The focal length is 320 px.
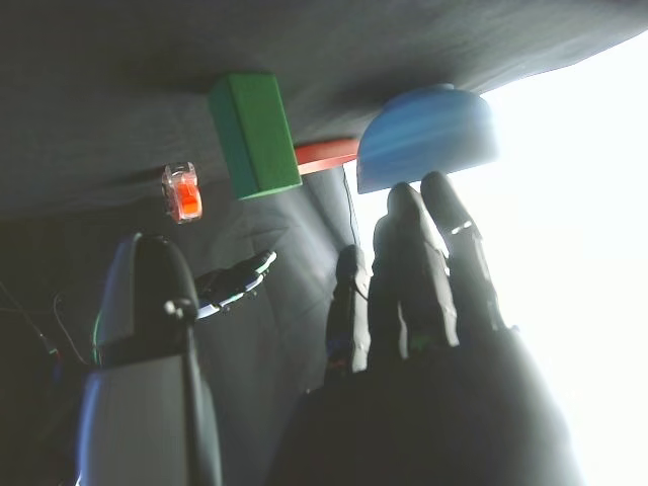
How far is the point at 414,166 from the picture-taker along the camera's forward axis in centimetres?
24.5
